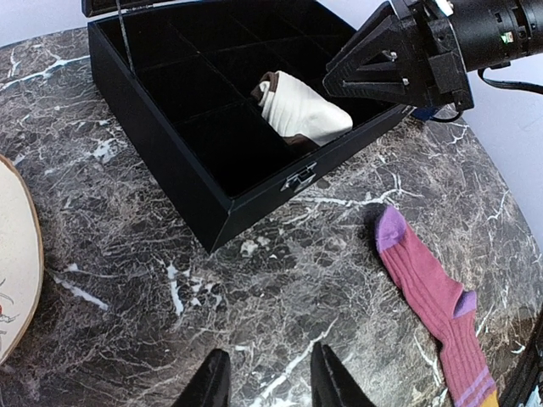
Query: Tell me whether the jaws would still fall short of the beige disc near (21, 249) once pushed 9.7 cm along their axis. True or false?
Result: false
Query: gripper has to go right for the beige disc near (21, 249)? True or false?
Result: false
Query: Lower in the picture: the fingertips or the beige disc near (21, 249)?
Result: the fingertips
